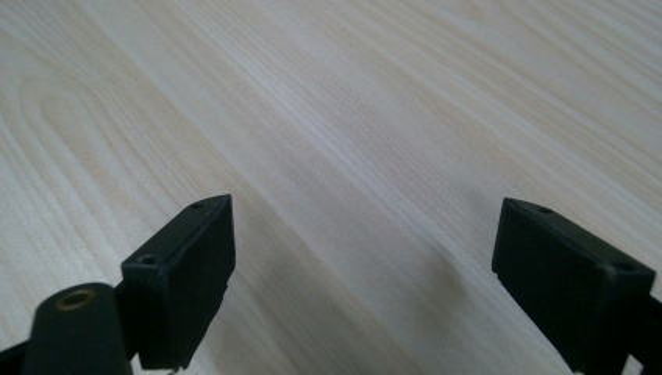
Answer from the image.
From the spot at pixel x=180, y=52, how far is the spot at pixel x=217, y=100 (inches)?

1.2

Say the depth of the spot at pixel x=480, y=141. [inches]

5.3

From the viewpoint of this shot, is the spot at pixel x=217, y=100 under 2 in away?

no

